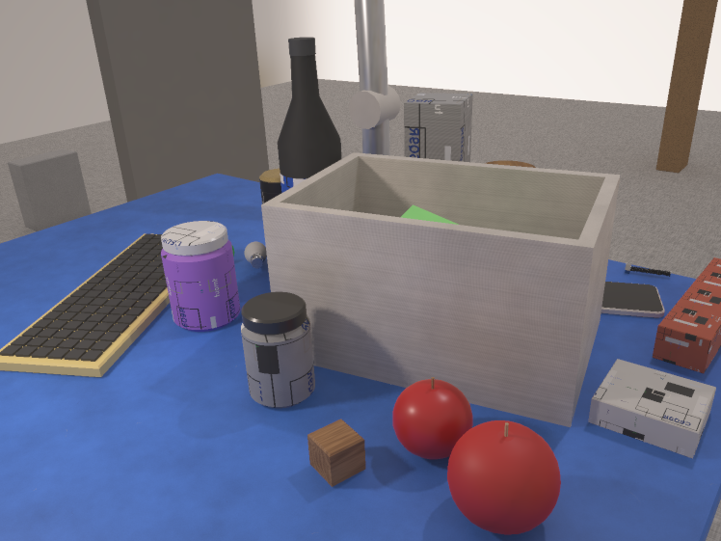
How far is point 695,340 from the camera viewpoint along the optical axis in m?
0.616

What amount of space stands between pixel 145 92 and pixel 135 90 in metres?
0.031

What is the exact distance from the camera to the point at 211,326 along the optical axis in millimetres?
726

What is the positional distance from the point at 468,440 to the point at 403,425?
0.072 m

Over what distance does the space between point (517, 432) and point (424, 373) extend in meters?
0.166

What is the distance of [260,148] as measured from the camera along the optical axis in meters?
2.205

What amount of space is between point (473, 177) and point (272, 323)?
0.290 metres

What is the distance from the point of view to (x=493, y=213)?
0.710 m

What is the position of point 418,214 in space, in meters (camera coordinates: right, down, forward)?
(0.057, -0.055, 0.630)

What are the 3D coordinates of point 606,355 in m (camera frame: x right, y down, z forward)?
(0.253, 0.087, 0.658)

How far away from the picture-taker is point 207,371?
25.92 inches

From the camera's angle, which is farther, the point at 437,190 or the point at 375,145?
the point at 375,145

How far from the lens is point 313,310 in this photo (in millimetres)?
631

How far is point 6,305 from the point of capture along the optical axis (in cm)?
81.4

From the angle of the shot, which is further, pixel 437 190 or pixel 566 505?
pixel 437 190

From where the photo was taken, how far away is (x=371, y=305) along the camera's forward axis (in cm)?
59.8

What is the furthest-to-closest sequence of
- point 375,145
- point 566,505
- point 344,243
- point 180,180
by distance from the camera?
point 180,180 → point 375,145 → point 344,243 → point 566,505
